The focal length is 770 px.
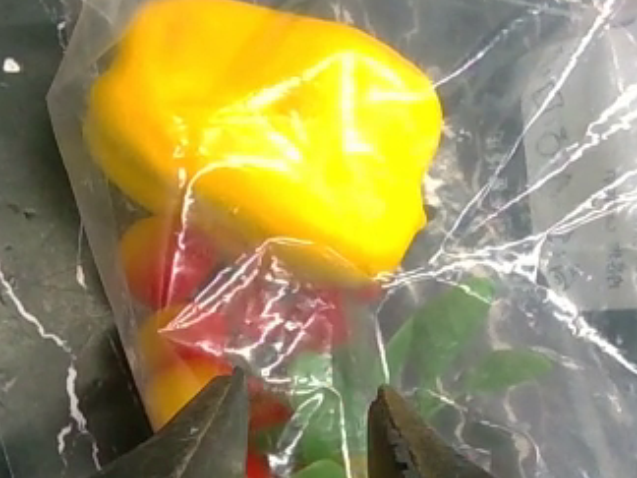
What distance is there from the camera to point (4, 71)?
214 millimetres

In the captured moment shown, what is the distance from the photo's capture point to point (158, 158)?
0.551 ft

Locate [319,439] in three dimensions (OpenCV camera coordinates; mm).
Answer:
(0, 43, 161)

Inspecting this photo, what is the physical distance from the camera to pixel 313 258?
17.2 cm

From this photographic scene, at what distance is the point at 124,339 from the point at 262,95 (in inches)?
3.03

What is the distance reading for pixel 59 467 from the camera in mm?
203

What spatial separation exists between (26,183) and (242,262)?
7.7 cm

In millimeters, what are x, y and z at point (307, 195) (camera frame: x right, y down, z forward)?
(-2, -9, 170)

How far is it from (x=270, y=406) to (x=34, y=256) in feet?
0.29

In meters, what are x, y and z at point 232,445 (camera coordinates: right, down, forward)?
(-0.014, 0.035, 0.128)

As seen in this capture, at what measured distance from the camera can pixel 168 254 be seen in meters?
0.17

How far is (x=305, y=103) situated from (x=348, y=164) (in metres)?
0.02

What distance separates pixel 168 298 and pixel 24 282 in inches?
2.37

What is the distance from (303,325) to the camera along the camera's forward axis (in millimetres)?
172

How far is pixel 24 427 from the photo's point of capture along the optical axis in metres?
0.20

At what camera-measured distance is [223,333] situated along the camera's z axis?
0.17 m

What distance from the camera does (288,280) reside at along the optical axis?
17.4 centimetres

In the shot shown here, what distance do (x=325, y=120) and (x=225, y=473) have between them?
8.8cm
